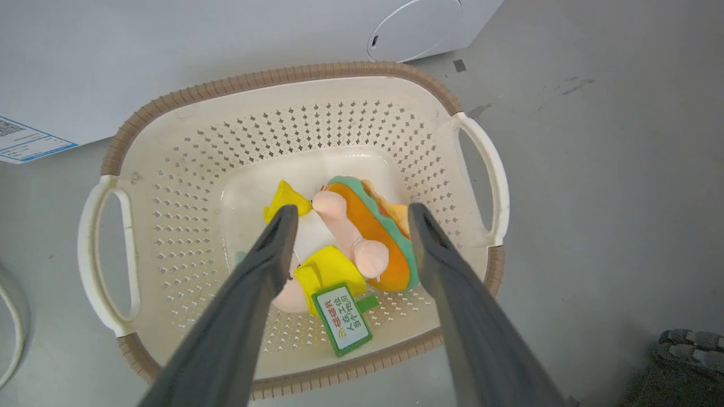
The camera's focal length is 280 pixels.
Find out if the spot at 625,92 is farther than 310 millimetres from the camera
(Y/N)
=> Y.
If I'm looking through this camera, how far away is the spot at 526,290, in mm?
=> 377 millimetres.
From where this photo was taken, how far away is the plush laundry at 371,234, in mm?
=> 275 millimetres.
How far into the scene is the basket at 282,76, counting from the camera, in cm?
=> 23.4 centimetres.
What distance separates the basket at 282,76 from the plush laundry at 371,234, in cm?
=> 16.6 centimetres.
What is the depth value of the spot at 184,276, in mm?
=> 270 millimetres.
